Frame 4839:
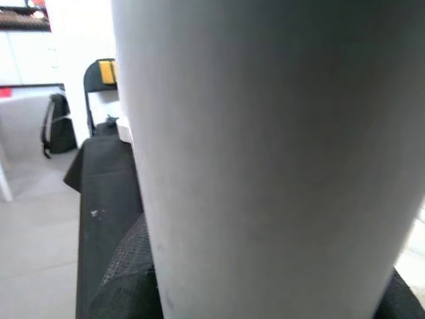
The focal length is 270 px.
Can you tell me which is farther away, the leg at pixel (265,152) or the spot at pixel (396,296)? The spot at pixel (396,296).
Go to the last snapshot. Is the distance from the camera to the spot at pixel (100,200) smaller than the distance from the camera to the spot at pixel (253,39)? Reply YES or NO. NO.
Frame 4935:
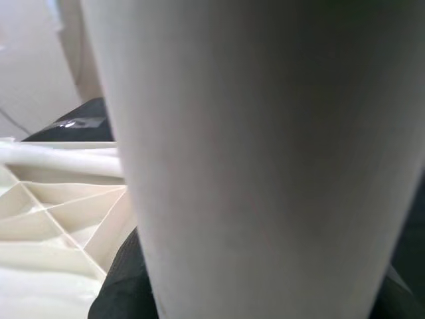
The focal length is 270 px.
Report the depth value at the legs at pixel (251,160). About 4.6 cm.
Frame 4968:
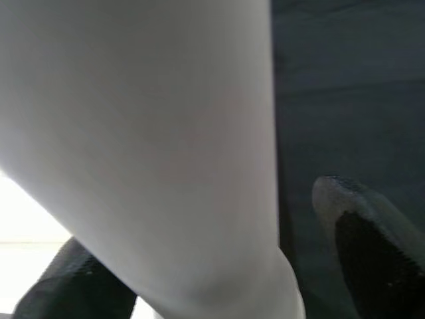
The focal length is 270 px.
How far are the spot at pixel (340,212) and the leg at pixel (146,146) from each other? About 6.0 cm.
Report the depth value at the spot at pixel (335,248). About 8.1 cm.
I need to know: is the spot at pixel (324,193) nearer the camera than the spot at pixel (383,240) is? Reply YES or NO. NO.
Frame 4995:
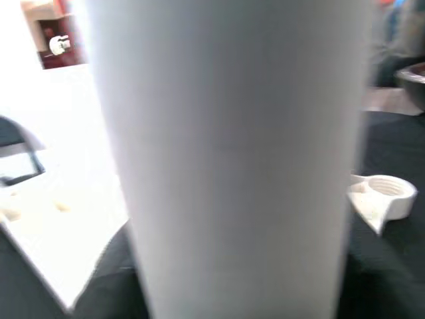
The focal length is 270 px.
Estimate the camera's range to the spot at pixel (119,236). About 7.1 cm.
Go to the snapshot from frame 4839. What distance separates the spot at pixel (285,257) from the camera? About 5.3 cm.
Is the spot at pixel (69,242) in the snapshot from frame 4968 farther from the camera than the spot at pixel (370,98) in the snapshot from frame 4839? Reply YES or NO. YES.
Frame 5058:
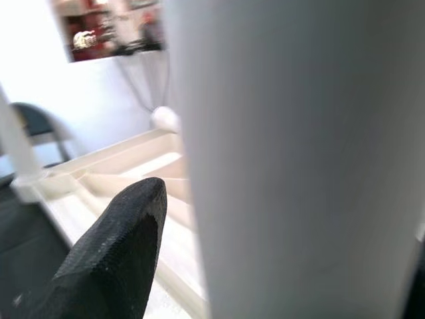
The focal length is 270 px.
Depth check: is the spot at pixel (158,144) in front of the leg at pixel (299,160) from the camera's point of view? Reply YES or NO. NO.
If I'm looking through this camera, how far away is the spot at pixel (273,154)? About 4.7 cm.
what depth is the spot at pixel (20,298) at About 23.6 cm.
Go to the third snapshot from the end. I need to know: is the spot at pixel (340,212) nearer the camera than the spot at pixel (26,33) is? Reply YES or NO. NO.
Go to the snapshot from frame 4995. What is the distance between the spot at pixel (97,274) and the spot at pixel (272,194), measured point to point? About 4.5 cm.
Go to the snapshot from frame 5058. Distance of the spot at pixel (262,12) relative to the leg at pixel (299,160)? About 2.4 cm.
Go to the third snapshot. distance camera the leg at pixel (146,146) About 5.0 cm.
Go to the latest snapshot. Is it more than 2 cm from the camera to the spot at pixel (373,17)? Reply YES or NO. YES.
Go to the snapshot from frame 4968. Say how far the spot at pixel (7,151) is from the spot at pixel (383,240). About 8.2 cm.
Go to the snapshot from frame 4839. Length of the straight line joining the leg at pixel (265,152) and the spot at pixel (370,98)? About 1.8 cm.
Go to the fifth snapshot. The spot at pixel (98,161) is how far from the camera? About 43.7 cm.
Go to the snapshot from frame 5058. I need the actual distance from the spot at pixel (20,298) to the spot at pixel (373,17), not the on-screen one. About 31.1 cm.
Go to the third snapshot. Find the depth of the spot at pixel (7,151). About 5.0 cm.
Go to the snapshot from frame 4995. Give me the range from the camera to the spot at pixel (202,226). About 5.5 cm.
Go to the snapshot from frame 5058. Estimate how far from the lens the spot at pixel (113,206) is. About 7.7 cm.
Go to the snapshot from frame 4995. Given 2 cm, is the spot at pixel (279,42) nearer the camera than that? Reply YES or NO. NO.
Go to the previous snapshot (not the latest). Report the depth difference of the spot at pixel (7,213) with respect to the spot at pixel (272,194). About 27.8 cm.
